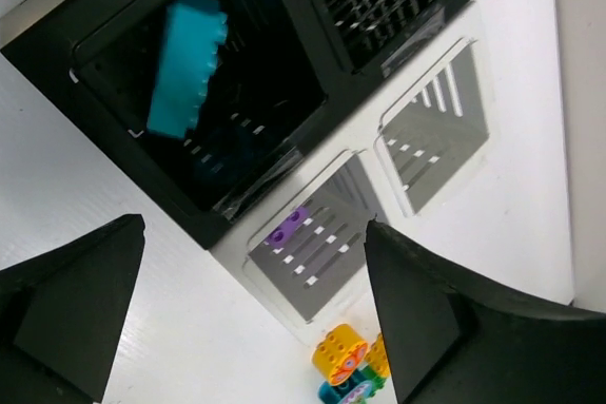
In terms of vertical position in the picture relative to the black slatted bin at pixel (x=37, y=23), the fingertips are further down.
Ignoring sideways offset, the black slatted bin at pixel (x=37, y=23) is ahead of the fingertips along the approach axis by 2.8 centimetres.
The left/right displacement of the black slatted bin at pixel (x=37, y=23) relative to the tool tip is 6.2 centimetres left.
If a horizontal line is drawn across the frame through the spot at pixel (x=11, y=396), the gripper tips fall above it.
